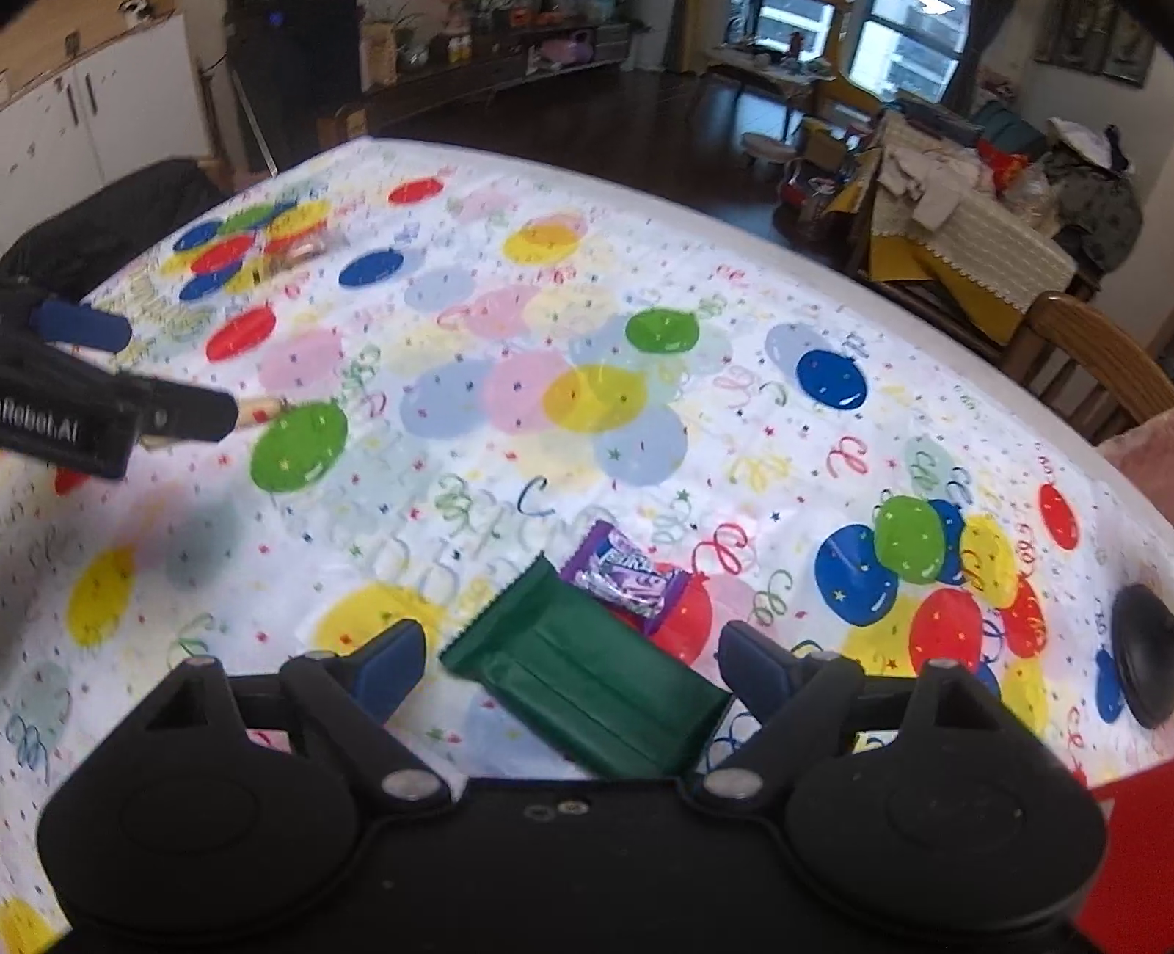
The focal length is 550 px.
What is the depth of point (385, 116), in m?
1.866
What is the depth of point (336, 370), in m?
0.248
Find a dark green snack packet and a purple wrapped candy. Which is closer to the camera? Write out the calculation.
Dark green snack packet: pixel (587, 678), depth ≈ 16.8 cm
Purple wrapped candy: pixel (630, 577), depth ≈ 19.0 cm
Depths: 16.8 < 19.0
Closer: dark green snack packet
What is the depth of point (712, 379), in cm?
26.3
